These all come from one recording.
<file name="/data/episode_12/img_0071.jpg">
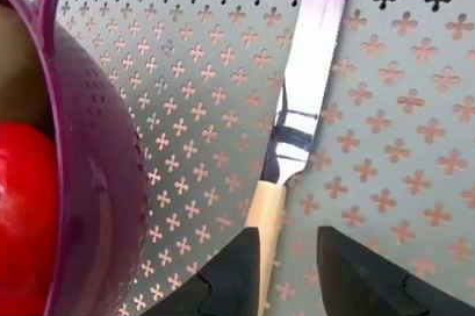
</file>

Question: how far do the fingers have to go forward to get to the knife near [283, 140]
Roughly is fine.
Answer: 0.03 metres forward.

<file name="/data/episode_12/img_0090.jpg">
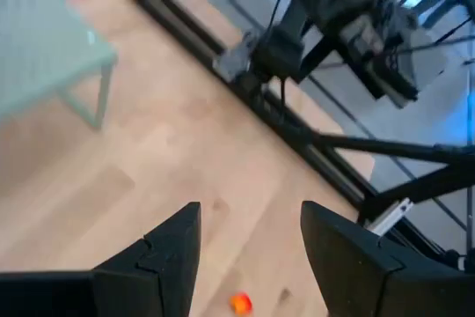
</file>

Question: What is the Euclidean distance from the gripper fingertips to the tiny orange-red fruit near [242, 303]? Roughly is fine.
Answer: Estimated at 0.33 metres.

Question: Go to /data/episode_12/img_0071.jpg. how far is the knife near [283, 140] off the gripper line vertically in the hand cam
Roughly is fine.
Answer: Roughly 0.02 metres up.

